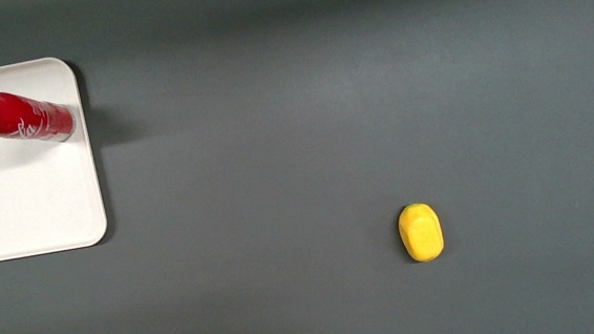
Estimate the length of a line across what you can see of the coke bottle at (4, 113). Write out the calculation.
True span ≈ 4.9 cm
Edge pixels: (3, 137), (6, 92)
Span in pixels = √((6 - 3)² + (137 - 92)²) = 45 px
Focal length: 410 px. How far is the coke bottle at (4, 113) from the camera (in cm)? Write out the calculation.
Depth = focal length · true span / span in pixels = 410 · 4.9 / 45 = 44.6 cm
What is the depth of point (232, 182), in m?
0.57
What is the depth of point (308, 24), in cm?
54.5
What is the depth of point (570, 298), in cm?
57.9
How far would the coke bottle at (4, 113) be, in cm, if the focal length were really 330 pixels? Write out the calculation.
Depth = focal length · true span / span in pixels = 330 · 4.9 / 45 = 35.9 cm
